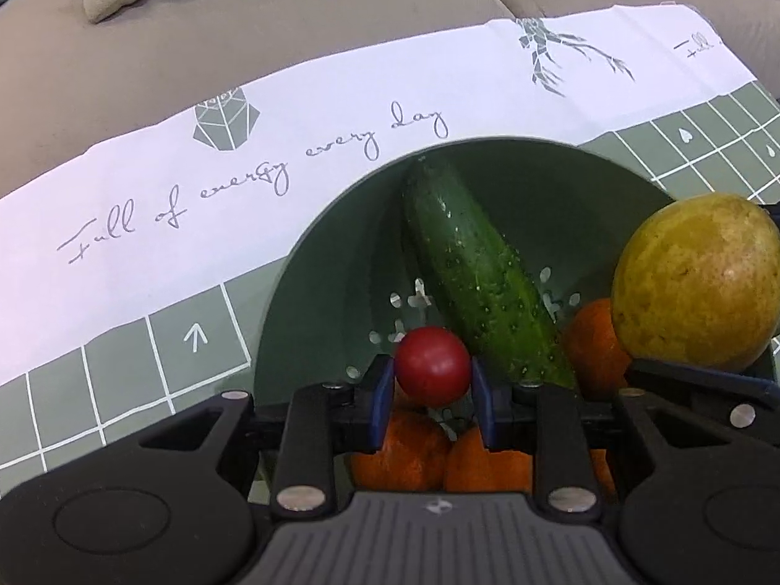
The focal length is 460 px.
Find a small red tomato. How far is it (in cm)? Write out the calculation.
Pixel: (432, 367)
Endpoints: (414, 329), (451, 404)
Size in pixels = √((451 − 414)² + (404 − 329)²) = 84 px
True size ≈ 2.8 cm
Distance = focal length × true size ÷ size in pixels = 460 × 2.8 ÷ 84 = 15.3 cm
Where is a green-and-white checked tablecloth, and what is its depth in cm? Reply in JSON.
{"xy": [126, 368], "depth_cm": 19.9}
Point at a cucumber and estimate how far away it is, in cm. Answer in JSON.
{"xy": [479, 281], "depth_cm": 16.6}
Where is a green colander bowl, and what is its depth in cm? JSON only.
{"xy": [325, 274], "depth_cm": 17.3}
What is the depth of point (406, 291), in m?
0.23
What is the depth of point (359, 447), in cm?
10.2
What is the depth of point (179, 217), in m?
0.25
